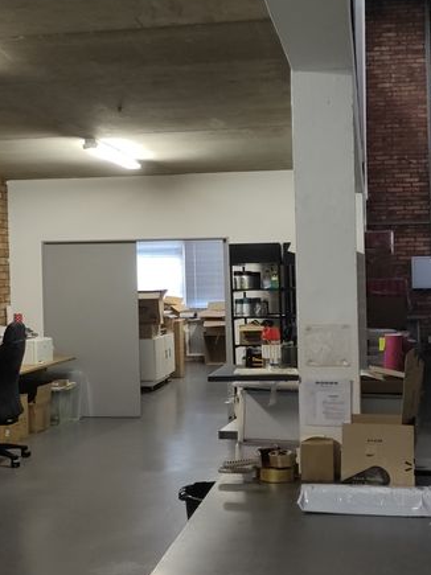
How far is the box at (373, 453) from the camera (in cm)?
257.9
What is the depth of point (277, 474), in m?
2.612
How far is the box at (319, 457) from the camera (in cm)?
263.8
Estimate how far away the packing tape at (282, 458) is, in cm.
263.0
